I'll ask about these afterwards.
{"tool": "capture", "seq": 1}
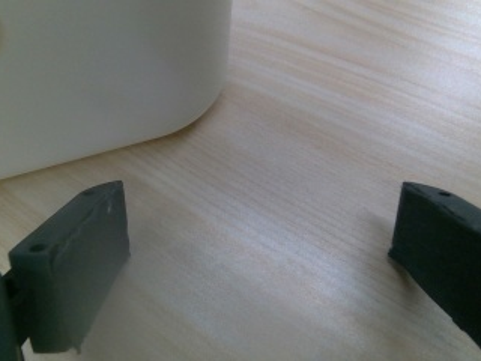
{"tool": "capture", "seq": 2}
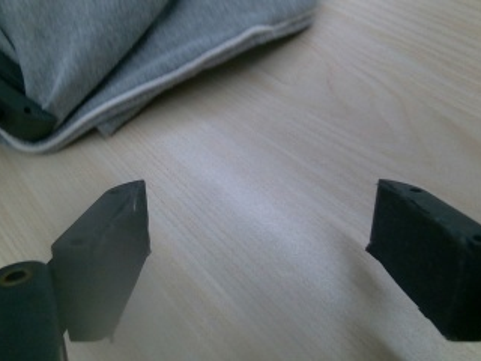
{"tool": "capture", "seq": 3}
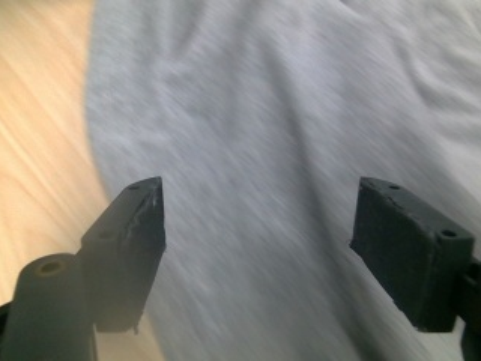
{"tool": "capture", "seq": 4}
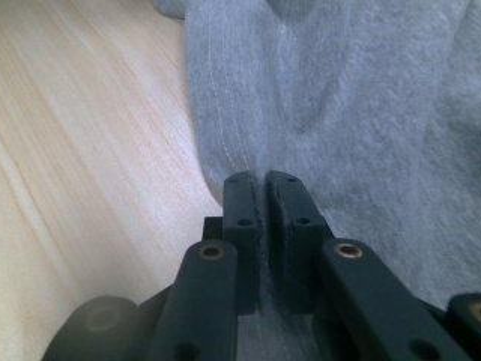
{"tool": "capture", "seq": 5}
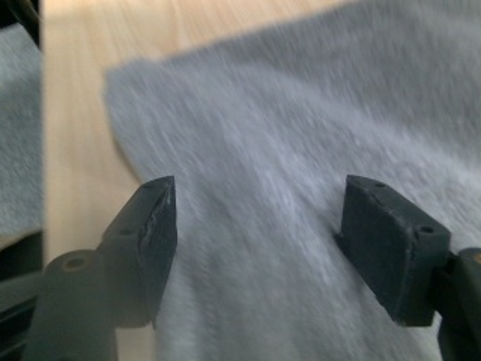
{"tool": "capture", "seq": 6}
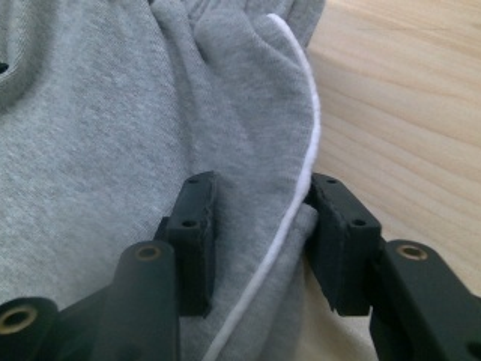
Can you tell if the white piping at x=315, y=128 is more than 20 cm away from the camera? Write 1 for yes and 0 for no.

0

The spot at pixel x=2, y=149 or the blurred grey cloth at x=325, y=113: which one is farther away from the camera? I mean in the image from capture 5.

the spot at pixel x=2, y=149

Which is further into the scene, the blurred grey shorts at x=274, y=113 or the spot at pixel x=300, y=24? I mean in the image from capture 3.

the spot at pixel x=300, y=24

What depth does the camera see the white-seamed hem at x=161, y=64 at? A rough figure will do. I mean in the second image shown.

15 cm

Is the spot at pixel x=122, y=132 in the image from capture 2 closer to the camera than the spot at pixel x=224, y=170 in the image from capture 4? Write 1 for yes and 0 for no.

0

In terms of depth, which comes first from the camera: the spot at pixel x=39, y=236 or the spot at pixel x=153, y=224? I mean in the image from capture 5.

the spot at pixel x=153, y=224

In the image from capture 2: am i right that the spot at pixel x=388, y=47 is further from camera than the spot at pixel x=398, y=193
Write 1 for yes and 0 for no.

1

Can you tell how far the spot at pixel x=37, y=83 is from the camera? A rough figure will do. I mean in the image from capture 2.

14 cm

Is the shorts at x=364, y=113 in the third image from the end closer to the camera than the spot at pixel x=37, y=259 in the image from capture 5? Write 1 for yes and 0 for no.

1

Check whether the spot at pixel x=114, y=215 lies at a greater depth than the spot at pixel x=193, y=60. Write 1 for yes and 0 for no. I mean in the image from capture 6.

0

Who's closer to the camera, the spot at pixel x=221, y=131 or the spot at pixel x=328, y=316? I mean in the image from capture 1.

the spot at pixel x=328, y=316

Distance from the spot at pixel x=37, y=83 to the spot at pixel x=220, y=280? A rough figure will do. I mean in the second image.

12 cm

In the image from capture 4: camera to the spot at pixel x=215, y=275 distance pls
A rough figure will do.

6 cm

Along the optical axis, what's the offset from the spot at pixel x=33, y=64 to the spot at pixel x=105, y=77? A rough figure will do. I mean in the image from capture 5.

-106 cm

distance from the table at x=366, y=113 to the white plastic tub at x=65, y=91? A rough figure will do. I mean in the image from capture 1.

10 cm

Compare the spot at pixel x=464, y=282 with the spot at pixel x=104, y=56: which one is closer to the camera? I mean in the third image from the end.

the spot at pixel x=464, y=282

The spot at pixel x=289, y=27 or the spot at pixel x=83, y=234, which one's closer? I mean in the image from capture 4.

the spot at pixel x=83, y=234

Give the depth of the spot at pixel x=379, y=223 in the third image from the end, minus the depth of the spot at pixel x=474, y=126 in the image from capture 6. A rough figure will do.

-3 cm

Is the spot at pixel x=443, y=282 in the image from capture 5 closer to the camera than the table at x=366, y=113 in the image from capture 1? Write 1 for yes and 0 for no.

1

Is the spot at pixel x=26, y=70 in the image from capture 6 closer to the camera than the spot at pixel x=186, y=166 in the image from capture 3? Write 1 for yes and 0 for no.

1

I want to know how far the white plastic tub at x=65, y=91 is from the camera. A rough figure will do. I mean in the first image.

8 cm

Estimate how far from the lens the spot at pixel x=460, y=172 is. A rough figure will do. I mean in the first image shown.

12 cm

